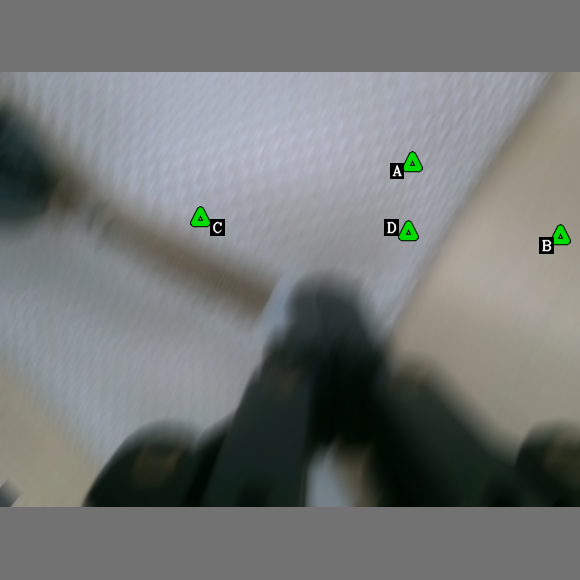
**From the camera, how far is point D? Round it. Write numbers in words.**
Four inches.

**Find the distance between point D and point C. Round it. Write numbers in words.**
Two inches.

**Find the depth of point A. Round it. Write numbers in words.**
Four inches.

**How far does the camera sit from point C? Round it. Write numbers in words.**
Four inches.

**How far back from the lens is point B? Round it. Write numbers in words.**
Four inches.

